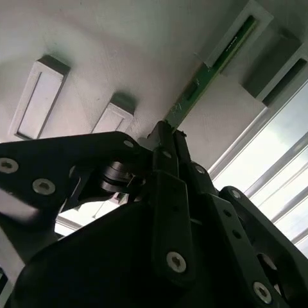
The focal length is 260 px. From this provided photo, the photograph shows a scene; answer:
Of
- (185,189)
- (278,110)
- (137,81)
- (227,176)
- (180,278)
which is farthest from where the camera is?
(227,176)

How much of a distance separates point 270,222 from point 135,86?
0.11 meters

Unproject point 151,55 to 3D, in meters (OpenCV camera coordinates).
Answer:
(-0.002, -0.059, 0.151)

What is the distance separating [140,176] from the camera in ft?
0.38

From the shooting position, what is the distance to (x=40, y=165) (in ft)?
0.26

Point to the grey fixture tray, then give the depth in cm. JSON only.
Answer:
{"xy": [107, 45], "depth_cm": 14.7}

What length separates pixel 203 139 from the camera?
0.18 meters

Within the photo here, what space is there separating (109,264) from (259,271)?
43 millimetres

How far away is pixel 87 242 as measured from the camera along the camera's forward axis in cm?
6.7

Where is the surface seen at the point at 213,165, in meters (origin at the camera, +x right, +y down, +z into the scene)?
(0.047, 0.009, 0.203)

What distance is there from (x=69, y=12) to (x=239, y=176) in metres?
0.17

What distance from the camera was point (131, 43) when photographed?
147mm

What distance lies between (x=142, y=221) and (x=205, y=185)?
0.146 ft

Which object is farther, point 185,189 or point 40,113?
point 40,113

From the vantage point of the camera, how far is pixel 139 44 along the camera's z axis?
0.15 meters

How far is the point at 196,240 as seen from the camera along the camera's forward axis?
0.09m

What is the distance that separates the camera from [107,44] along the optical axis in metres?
0.15

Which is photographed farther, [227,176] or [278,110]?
[227,176]
